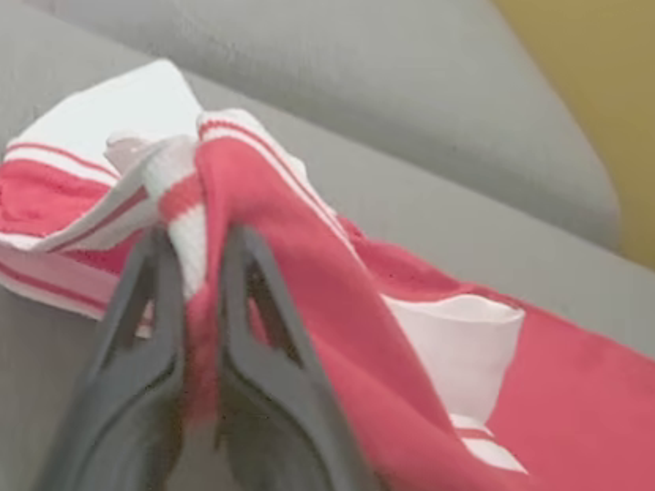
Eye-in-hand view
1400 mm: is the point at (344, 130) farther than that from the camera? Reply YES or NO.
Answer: NO
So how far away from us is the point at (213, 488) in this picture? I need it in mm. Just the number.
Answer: 241
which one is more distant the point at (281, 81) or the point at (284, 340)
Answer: point at (281, 81)
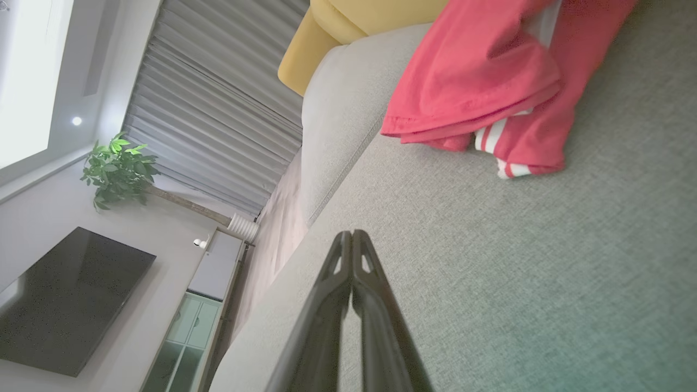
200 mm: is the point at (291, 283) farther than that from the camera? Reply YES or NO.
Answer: YES
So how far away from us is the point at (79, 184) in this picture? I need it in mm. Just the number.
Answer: 2833
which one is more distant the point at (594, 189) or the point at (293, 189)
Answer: point at (293, 189)
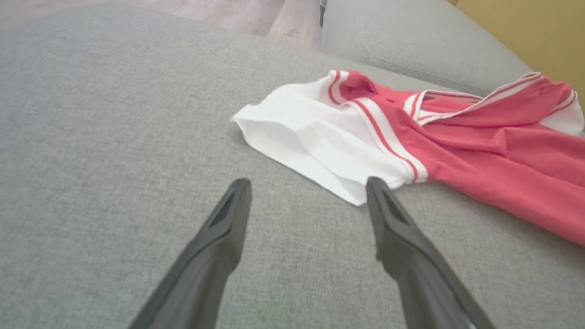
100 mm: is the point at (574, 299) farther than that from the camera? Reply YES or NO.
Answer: YES
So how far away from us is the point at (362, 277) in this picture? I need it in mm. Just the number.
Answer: 166
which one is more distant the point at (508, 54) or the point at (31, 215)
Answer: point at (508, 54)
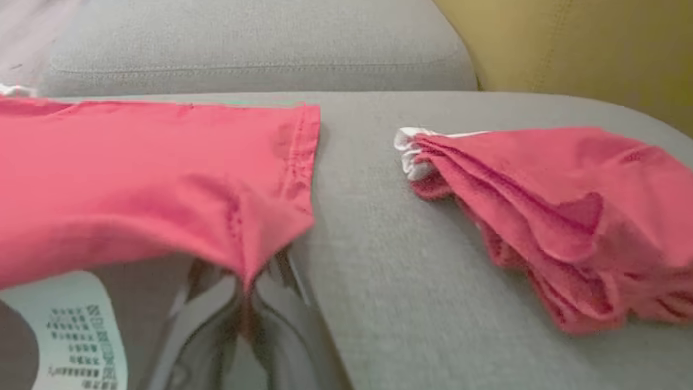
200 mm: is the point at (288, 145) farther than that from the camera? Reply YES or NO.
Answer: YES
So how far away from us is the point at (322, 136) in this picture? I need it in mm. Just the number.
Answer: 368
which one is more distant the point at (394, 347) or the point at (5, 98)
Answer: point at (5, 98)
